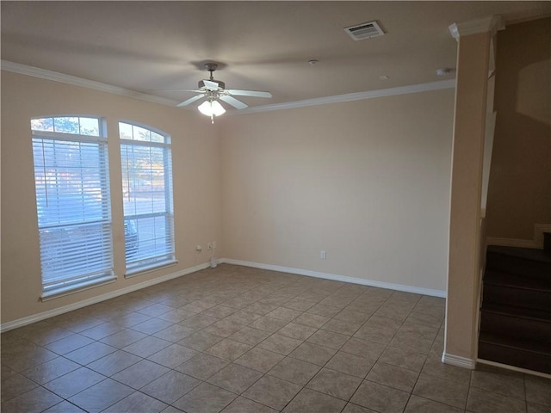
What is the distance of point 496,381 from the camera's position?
2641 mm

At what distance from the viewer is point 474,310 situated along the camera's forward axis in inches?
109

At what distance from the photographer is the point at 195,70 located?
12.1ft

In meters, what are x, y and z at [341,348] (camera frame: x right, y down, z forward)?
(0.61, 1.32, 3.20)

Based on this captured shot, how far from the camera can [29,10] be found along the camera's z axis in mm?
2348

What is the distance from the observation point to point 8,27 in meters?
2.61

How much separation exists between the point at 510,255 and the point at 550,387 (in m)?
1.22

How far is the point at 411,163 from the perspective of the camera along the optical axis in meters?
4.59

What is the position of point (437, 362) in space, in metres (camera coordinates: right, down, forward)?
(1.38, 1.33, 2.93)

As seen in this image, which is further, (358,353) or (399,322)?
(399,322)

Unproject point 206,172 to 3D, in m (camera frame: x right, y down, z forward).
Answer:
(-1.20, -0.59, 5.95)

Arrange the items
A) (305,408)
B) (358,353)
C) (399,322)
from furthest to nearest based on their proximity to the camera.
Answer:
(399,322)
(358,353)
(305,408)

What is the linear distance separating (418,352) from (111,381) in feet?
8.58

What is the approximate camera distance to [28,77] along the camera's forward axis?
3.63 metres

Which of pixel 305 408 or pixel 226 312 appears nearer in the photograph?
pixel 305 408

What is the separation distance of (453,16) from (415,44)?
547 millimetres

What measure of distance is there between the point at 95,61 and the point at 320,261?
395 cm

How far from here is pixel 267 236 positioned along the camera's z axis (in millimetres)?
5891

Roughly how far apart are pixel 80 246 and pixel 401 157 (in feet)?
14.1

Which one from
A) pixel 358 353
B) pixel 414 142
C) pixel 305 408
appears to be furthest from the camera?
pixel 414 142

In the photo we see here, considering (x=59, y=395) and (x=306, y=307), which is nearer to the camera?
(x=59, y=395)

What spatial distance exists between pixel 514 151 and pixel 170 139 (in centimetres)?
456

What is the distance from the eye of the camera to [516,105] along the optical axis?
383 centimetres
